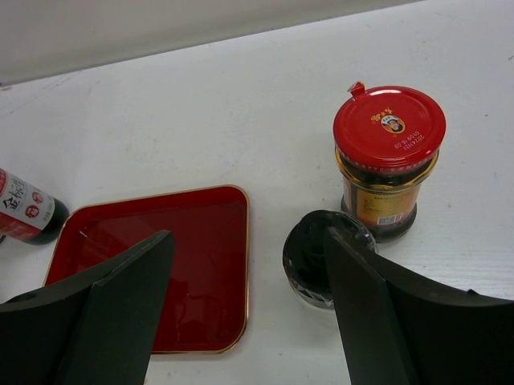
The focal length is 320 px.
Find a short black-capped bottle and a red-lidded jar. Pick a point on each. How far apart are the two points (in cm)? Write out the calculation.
Short black-capped bottle: pixel (33, 216), depth: about 36.6 cm
Red-lidded jar: pixel (389, 128), depth: about 19.1 cm
Offset across the image: about 35.0 cm
Depth offset = 36.6 - 19.1 = 17.5 cm
Straight-line distance = sqrt(offset across the image^2 + depth offset^2) = sqrt(35.0^2 + 17.5^2) = 39.1 cm
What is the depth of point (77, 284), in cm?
8.4
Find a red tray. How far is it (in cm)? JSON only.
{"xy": [204, 316], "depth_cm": 30.0}
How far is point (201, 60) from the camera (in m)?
0.507
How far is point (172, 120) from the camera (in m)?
0.454
